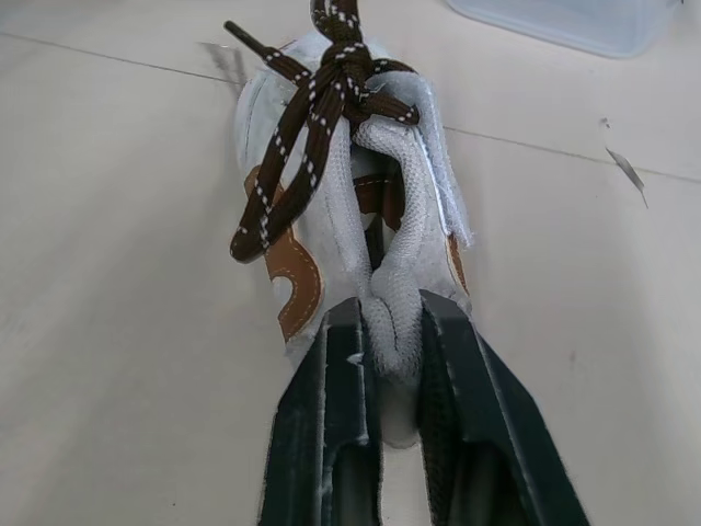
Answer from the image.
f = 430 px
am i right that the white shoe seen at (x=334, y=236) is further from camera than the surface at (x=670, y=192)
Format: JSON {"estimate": false}
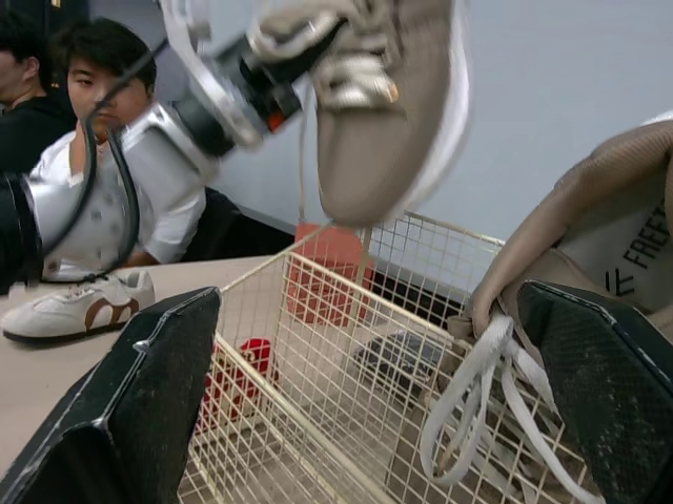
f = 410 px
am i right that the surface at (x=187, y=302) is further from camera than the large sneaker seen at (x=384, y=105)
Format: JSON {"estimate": false}
